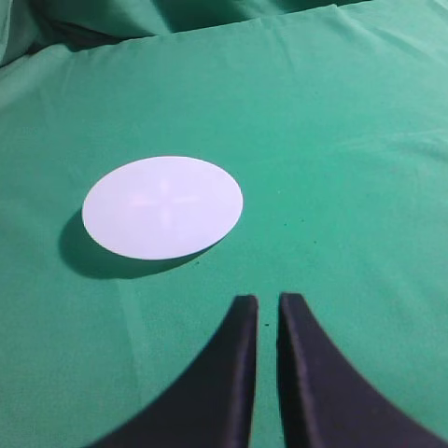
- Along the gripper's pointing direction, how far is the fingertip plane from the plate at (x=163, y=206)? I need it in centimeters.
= 22.2
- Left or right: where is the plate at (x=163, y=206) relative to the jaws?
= left
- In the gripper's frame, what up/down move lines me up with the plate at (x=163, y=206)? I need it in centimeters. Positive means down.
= 5.0
